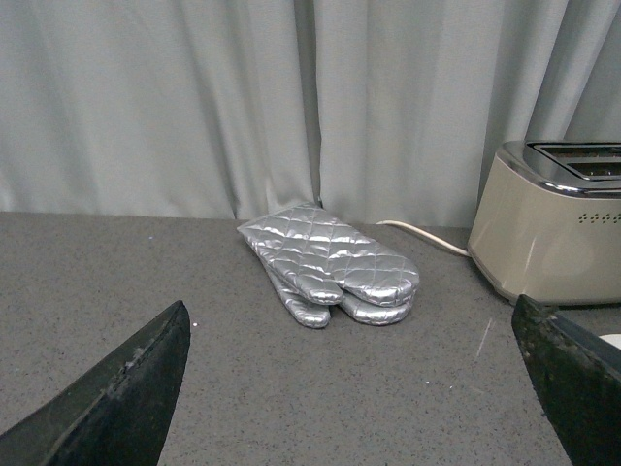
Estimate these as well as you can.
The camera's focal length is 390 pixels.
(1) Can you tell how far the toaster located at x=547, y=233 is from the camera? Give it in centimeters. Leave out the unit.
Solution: 45.0
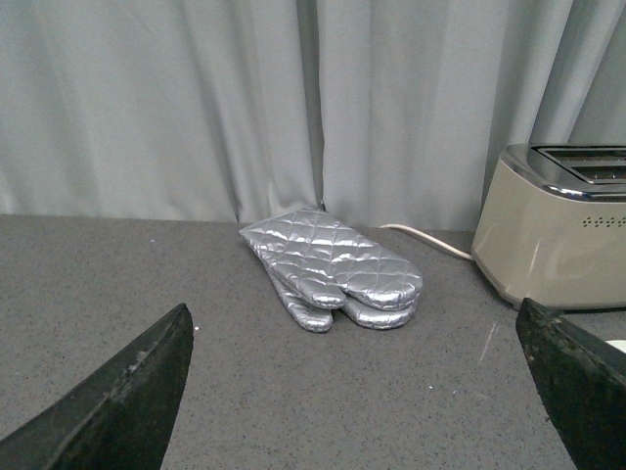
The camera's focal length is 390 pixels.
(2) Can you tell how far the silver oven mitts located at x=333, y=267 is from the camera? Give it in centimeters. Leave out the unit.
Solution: 53.3
